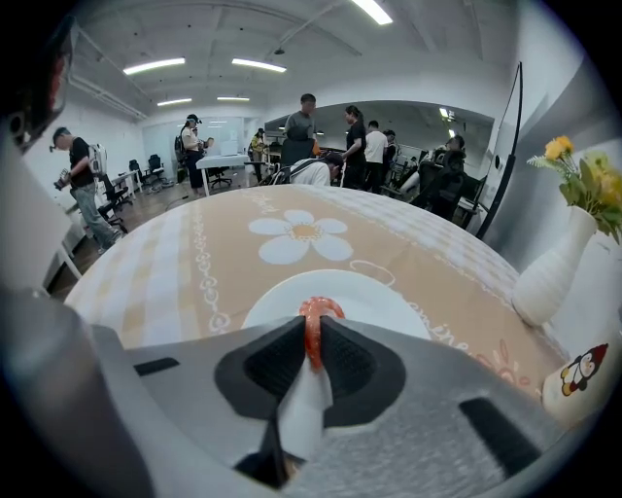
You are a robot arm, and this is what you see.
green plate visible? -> No.
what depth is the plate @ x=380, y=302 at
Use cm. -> ~14 centimetres.
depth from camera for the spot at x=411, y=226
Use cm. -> ~33 centimetres.
